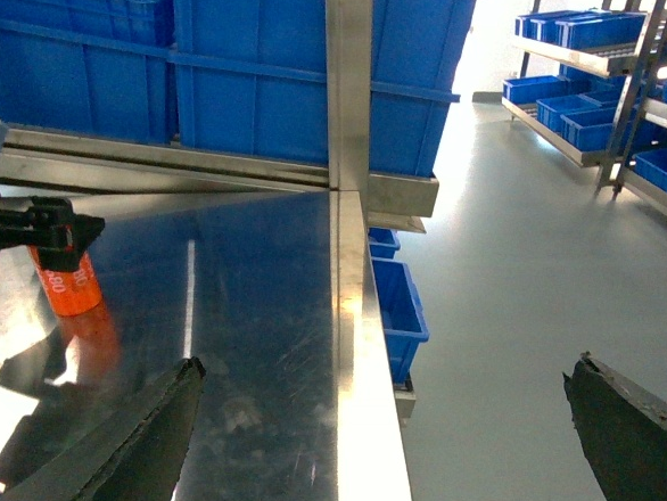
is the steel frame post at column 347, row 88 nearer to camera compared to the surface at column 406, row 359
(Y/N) Y
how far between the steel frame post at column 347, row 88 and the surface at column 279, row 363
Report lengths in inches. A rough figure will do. Around 17 in.
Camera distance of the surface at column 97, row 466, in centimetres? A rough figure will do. I'd estimate 7 cm.
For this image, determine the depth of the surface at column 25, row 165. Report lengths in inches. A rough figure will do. About 29 in.
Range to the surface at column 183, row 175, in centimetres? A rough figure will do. It's 76 cm away.
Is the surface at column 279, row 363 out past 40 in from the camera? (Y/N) N
